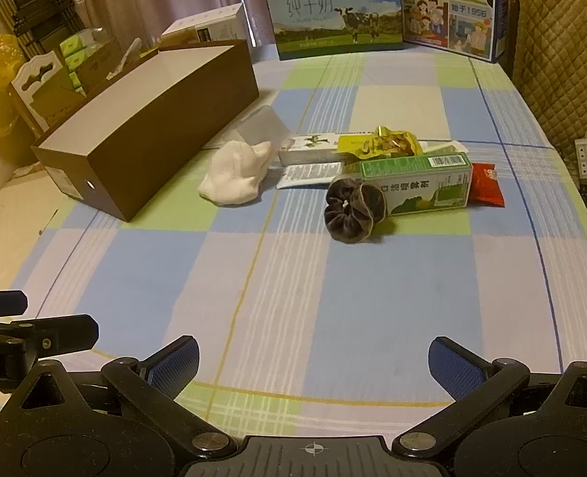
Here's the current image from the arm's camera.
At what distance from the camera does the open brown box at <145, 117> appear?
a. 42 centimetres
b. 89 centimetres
a
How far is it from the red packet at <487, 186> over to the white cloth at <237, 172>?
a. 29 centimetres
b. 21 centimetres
a
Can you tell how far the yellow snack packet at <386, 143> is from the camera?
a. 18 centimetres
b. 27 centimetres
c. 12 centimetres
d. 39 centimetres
d
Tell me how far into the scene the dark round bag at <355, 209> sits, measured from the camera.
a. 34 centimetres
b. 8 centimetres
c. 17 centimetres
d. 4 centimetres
a
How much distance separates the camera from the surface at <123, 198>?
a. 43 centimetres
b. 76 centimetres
a
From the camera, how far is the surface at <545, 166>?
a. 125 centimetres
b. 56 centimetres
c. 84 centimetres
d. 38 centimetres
d
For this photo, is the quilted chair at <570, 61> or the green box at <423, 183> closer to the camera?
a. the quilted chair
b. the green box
b
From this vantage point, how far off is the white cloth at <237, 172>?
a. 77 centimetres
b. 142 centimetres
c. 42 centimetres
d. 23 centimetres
c
